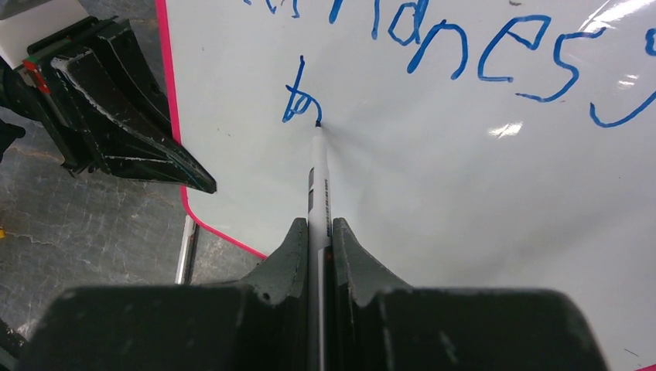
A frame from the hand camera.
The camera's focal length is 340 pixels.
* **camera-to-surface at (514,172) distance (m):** 0.16
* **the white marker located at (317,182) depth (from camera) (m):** 0.15
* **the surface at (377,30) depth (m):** 0.14
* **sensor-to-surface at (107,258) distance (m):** 0.33
